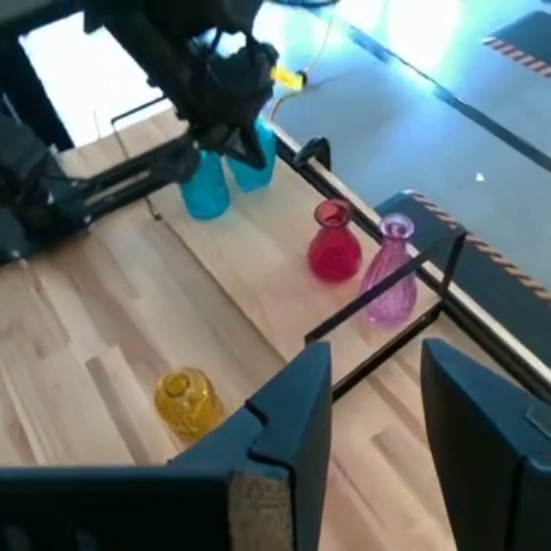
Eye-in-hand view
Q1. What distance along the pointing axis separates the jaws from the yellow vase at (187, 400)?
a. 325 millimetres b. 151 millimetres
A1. a

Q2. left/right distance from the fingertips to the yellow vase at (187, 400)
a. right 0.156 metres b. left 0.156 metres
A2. b

